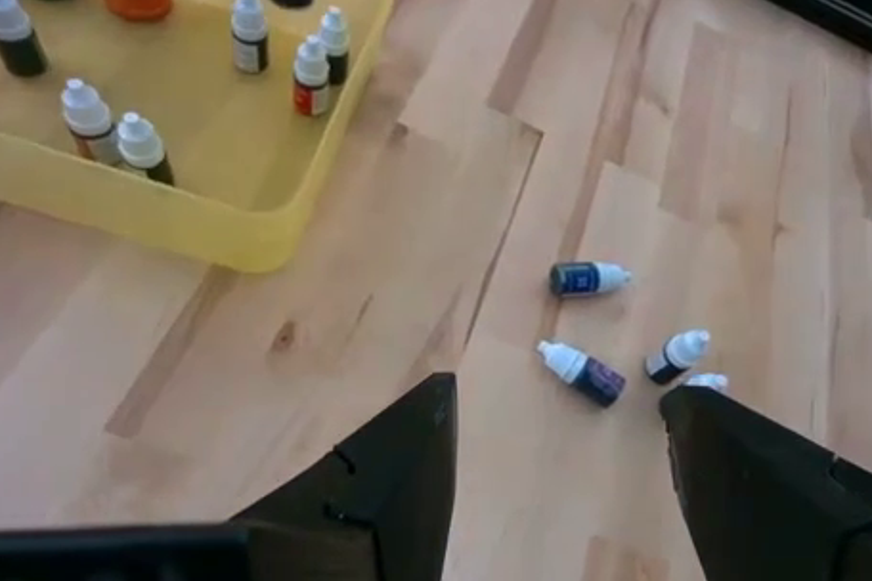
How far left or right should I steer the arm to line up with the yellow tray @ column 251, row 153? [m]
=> Left: 0.155 meters.
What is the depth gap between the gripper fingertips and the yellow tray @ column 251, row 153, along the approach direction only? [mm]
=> 247 millimeters.
